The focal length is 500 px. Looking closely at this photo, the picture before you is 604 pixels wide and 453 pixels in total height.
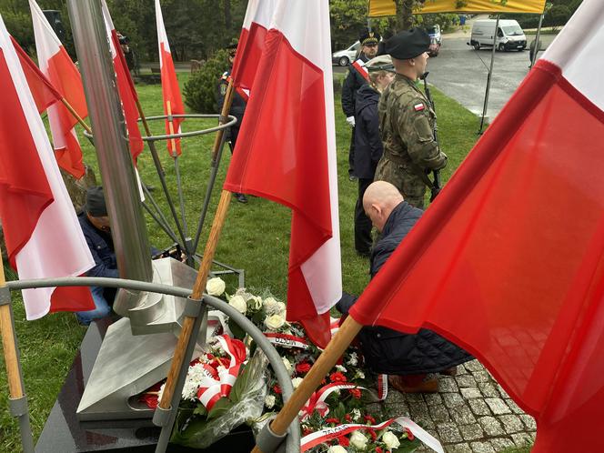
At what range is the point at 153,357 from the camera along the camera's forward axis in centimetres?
221

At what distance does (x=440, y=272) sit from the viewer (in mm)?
1179

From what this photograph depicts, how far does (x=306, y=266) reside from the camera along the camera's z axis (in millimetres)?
1926

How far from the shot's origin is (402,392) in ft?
11.1

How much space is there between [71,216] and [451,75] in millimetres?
19440

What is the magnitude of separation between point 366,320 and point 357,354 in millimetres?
2290

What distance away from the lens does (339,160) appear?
340 inches

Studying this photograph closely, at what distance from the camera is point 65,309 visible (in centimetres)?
234

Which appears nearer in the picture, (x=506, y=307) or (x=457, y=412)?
(x=506, y=307)

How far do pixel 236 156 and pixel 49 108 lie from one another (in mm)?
2822

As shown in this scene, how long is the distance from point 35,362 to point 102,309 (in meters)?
0.65

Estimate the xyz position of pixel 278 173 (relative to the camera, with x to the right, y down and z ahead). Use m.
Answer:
(-0.08, -0.18, 1.72)

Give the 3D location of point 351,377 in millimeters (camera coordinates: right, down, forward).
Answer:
(302, 917, 3029)

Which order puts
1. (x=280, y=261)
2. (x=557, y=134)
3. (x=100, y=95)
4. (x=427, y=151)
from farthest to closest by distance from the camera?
(x=280, y=261) → (x=427, y=151) → (x=100, y=95) → (x=557, y=134)

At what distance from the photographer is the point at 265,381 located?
2393mm

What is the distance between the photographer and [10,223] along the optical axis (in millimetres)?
2020

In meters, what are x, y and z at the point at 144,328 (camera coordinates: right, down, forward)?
(-0.60, 0.39, 1.88)

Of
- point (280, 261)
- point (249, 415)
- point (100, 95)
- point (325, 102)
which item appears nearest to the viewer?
point (100, 95)

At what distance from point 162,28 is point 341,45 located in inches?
1116

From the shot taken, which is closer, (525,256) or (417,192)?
(525,256)

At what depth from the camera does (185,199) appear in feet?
24.1

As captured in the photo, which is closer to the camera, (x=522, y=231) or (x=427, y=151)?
(x=522, y=231)

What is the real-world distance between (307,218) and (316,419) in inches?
46.6
